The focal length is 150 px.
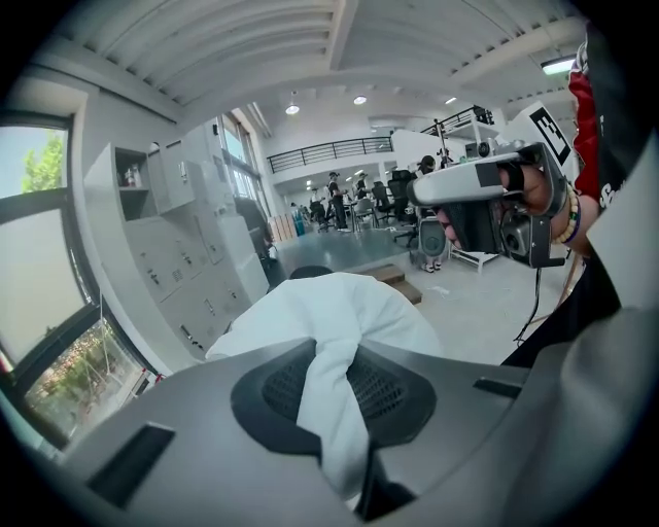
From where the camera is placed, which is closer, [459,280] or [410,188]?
[410,188]

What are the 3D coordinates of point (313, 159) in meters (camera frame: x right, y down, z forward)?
(-0.623, -4.018, 5.445)

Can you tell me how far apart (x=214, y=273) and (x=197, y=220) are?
1.529 feet

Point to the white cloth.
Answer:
(330, 310)

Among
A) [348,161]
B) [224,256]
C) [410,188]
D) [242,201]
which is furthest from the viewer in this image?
[348,161]

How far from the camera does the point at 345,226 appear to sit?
5.174m

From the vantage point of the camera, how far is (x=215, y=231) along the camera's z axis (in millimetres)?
1290

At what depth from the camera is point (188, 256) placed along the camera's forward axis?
89.2 cm

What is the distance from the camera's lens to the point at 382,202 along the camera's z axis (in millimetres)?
4389

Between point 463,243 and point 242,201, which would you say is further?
point 242,201

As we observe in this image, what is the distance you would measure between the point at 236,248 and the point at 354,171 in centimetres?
590.5

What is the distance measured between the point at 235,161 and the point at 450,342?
5.671 metres

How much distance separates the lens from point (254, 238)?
8.666ft

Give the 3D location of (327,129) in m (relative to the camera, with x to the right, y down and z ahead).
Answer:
(-0.062, -5.286, 5.119)

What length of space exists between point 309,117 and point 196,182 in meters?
6.359

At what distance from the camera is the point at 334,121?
505.0cm

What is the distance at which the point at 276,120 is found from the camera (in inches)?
186.95

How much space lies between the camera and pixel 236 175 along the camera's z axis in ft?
11.790
